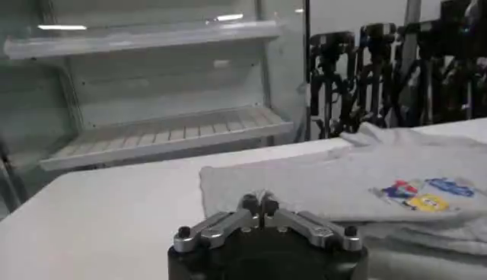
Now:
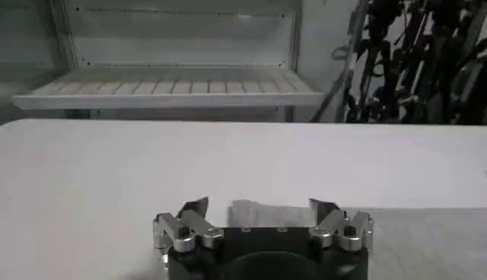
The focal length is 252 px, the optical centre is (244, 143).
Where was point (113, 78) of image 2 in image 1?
[118, 135]
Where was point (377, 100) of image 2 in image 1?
[339, 121]
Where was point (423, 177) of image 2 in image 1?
[351, 167]
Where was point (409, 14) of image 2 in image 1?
[346, 53]
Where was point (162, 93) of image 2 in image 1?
[161, 141]
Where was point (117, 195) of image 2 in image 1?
[152, 206]
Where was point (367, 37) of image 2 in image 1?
[322, 73]
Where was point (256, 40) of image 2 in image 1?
[233, 87]
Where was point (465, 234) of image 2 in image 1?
[367, 193]
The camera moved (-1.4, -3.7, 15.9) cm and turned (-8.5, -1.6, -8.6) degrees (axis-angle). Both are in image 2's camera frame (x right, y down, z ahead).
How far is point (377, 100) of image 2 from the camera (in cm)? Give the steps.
Same point in image 1: (339, 121)
Lens distortion: small
Without the rotation = (339, 121) rotated by (8.5, 1.6, 8.6) degrees = (354, 98)
Parallax in x = 354 - 377 = -23 px
Pixels from centre = 354 - 244 = 110 px
Depth = (focal length × move right - pixels from centre × move ahead) / parallax = (252 × (-1.4) - 110 × 15.9) / (-23) = (-352.8 - 1749) / (-23) = -2101.8 / (-23) = 91.4 cm
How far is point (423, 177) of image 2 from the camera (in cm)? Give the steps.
Same point in image 1: (351, 167)
Lens distortion: small
Without the rotation = (351, 167) rotated by (8.5, 1.6, 8.6) degrees = (356, 146)
Parallax in x = 356 - 423 = -67 px
Pixels from centre = 356 - 244 = 112 px
Depth = (focal length × move right - pixels from centre × move ahead) / parallax = (252 × (-1.4) - 112 × 15.9) / (-67) = (-352.8 - 1780.8) / (-67) = -2133.6 / (-67) = 31.8 cm
